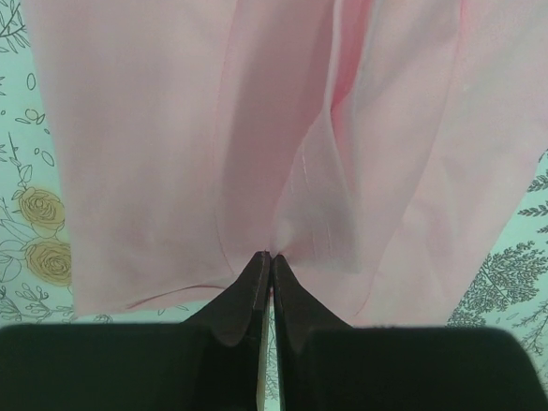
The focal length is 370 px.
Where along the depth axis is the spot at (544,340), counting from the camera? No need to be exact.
It's 27cm away.

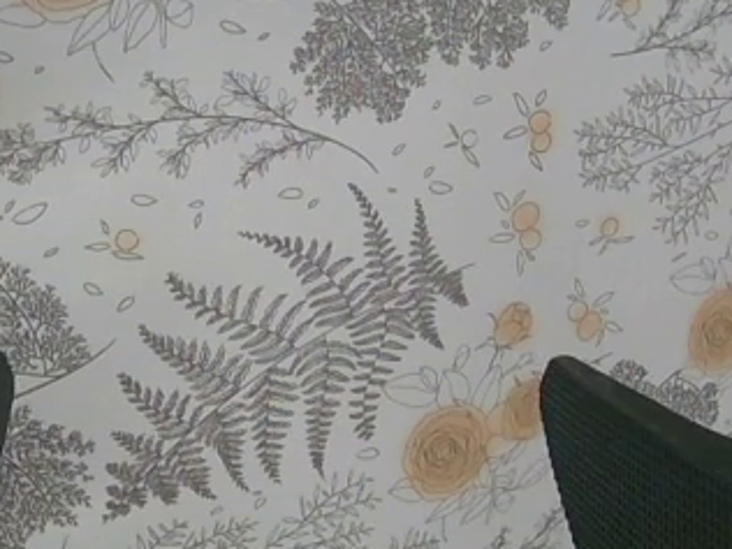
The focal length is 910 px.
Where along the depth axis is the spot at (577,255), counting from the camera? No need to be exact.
It's 38cm away.

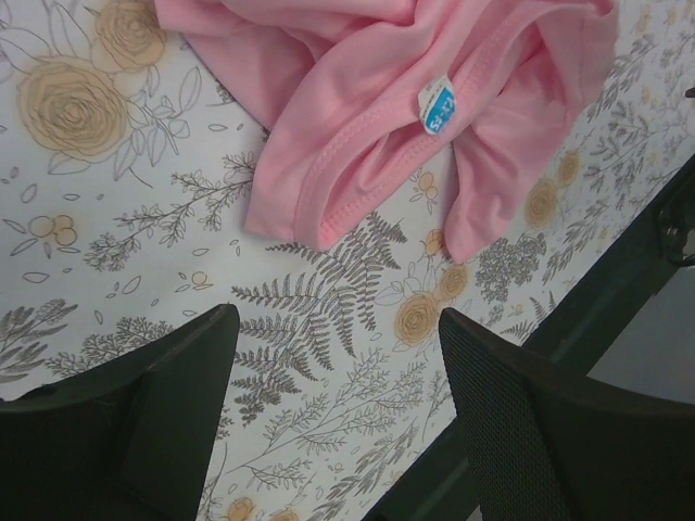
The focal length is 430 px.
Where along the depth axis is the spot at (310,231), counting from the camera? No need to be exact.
It's 22cm away.

